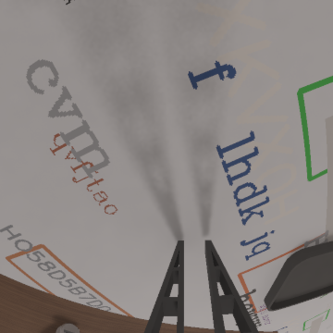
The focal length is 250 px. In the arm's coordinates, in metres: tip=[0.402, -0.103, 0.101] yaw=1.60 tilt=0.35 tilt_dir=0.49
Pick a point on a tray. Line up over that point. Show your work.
Tray: pixel (325, 268)
Where the gripper would land: (192, 240)
Offset right in the image: about 0.137 m
Offset up in the image: about -0.081 m
Image right, in the arm's axes = (cos(yaw), sin(yaw)) = (cos(1.60), sin(1.60)) = (-0.029, 1.000)
Image up, in the arm's axes = (-sin(yaw), cos(yaw)) = (-1.000, -0.029)
Move = offset right * image right + offset up * image up = 0.137 * (-0.029, 1.000) + (-0.081) * (-1.000, -0.029) = (0.077, 0.139) m
Target = tip + move = (0.402, -0.103) + (0.077, 0.139) = (0.479, 0.036) m
Length of the move = sqrt(0.077^2 + 0.139^2) = 0.159 m
Already lined up (within 0.02 m)? 0.159 >= 0.02, so no
